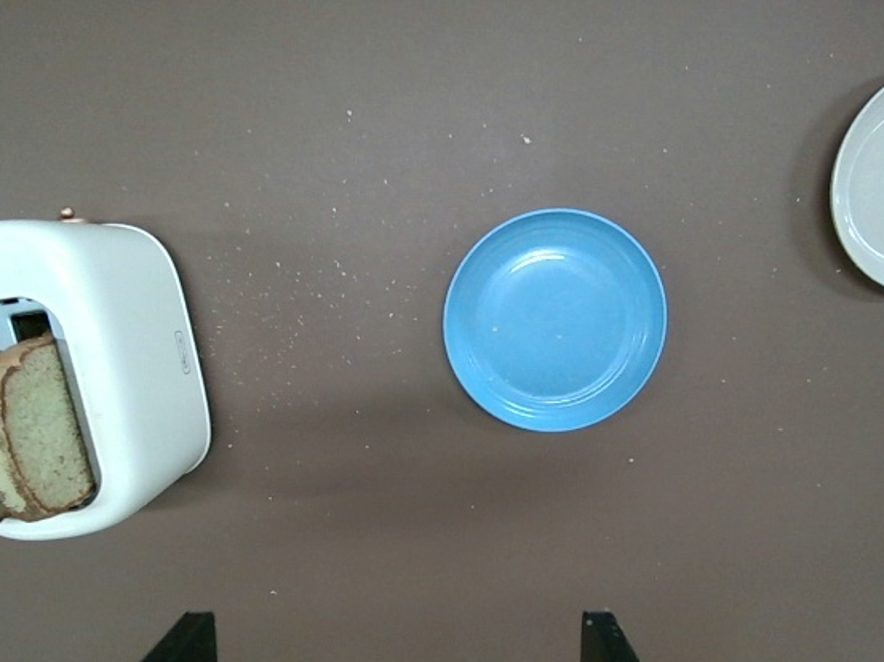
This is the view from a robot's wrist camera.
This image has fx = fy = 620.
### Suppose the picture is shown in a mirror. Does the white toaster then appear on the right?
yes

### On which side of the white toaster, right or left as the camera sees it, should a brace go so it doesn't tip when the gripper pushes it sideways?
left

